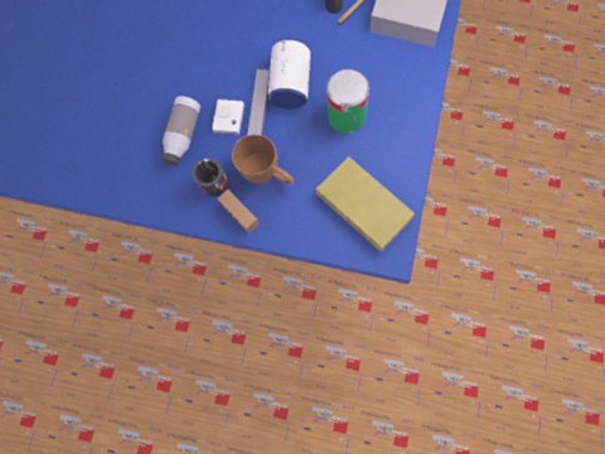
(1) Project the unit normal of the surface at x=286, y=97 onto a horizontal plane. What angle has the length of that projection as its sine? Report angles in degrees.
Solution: 89 deg
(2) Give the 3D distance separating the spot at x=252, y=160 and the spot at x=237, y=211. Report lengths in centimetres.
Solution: 11.6 centimetres
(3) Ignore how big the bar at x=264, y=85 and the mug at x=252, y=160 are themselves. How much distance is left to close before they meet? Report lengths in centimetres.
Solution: 1.8 centimetres
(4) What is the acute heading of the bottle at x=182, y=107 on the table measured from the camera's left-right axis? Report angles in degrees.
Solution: 78 deg
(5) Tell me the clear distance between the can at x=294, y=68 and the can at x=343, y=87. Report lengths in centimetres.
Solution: 4.1 centimetres
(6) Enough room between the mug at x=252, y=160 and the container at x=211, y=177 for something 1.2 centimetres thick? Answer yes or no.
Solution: Yes
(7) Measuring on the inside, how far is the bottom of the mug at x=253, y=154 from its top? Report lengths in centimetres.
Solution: 6.0 centimetres
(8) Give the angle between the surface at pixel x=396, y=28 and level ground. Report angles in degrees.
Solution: 89 deg
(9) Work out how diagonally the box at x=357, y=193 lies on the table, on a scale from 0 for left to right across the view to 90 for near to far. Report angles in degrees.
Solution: 44 deg
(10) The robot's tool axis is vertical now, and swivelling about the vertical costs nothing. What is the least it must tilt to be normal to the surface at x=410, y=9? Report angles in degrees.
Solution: 0 deg
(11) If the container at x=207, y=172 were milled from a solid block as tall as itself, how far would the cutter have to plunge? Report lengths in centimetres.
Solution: 6.0 centimetres
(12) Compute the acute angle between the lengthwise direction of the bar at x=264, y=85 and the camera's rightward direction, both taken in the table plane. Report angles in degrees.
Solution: 84 deg
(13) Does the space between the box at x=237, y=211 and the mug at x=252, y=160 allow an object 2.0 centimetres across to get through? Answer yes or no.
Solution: Yes
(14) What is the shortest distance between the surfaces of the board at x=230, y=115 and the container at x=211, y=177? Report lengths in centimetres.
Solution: 8.4 centimetres
